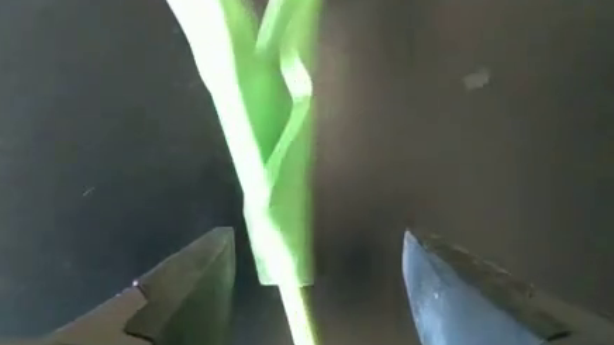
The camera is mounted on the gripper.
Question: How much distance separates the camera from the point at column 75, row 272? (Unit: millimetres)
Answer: 118

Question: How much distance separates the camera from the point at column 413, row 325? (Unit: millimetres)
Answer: 131

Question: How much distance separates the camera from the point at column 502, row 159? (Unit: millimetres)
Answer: 135

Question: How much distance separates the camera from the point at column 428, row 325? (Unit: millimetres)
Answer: 92

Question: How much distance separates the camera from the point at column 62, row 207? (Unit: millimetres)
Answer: 117

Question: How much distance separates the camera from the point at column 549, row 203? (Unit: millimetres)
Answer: 137

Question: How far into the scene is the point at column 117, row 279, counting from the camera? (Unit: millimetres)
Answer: 119

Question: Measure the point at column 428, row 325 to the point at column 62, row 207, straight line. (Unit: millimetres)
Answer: 95

